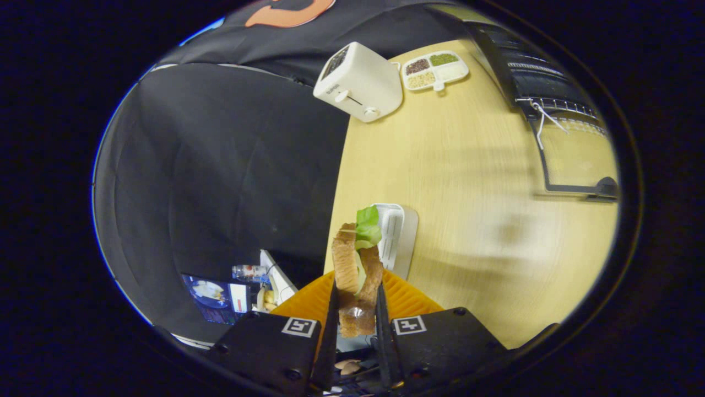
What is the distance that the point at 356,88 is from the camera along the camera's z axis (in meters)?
0.256

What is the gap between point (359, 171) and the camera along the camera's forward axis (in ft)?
1.283

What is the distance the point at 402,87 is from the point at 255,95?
59.2 cm

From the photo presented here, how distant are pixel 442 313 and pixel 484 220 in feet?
0.628

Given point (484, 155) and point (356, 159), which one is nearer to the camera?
point (484, 155)

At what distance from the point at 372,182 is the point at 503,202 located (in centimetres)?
25.0

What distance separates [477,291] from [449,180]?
19.9 centimetres

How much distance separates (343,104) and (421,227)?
0.978 feet

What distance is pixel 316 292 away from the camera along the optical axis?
3.94 inches

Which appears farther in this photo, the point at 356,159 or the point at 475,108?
the point at 356,159

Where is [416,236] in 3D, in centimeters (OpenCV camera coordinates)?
(9.4, 6.4, 26.7)

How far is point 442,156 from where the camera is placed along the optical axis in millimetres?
256

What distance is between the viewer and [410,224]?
0.255 meters

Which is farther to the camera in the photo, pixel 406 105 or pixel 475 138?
pixel 406 105

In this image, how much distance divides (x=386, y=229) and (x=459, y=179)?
0.498 ft

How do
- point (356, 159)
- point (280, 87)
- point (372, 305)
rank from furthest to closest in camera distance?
point (280, 87)
point (356, 159)
point (372, 305)

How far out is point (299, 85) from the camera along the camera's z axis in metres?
0.585

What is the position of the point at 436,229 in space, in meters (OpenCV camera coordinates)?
(0.119, 0.048, 0.246)

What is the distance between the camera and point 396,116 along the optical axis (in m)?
0.338

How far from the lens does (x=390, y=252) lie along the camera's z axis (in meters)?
0.276

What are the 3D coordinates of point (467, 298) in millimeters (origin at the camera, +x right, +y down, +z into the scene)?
(159, 161, 178)

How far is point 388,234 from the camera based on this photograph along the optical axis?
0.288 m

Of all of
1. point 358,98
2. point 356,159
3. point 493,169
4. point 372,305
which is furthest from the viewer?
point 356,159
